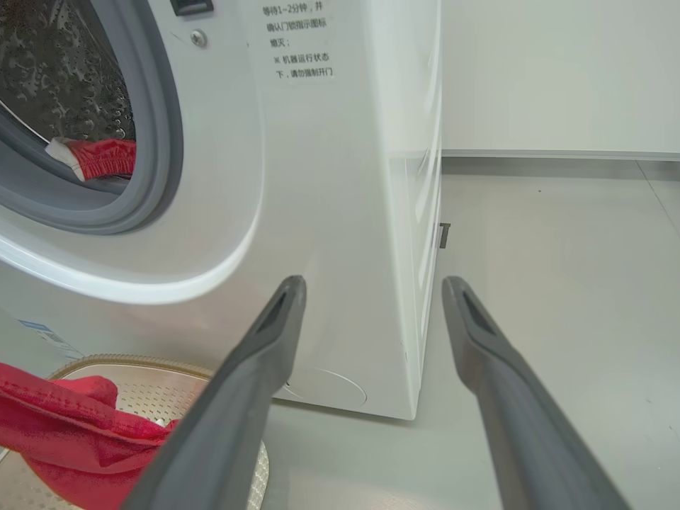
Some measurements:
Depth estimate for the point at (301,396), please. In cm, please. 46.2 centimetres.
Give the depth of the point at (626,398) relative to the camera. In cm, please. 43.0 centimetres.
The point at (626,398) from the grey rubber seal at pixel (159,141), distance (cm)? 60.8 centimetres.
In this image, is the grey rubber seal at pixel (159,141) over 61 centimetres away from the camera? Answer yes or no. No.
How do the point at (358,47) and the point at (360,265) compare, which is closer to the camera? The point at (358,47).
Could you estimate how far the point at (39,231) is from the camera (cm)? 37.7 centimetres.
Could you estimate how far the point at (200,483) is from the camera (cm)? 5.5 centimetres.
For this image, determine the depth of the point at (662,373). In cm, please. 44.7 centimetres.
